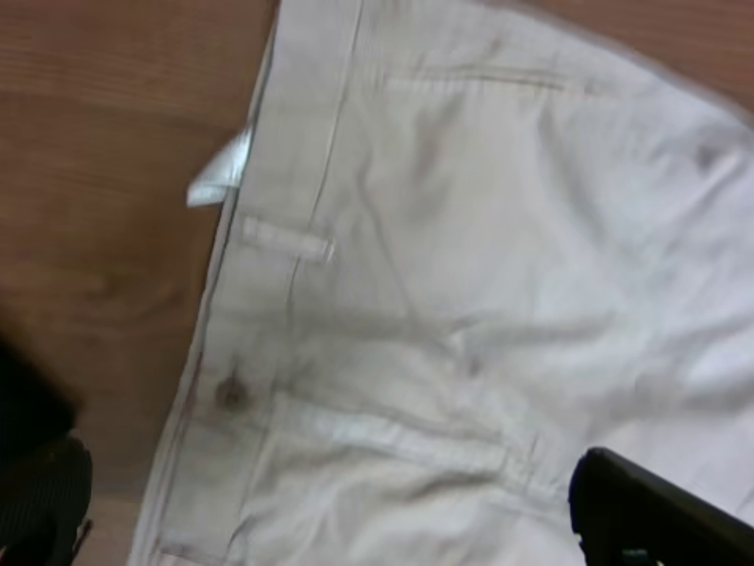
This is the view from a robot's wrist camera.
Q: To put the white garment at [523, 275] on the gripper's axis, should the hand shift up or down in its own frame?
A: down
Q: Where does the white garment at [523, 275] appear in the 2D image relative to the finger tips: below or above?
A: above
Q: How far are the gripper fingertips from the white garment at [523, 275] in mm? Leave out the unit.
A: 231
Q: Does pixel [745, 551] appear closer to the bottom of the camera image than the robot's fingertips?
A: yes
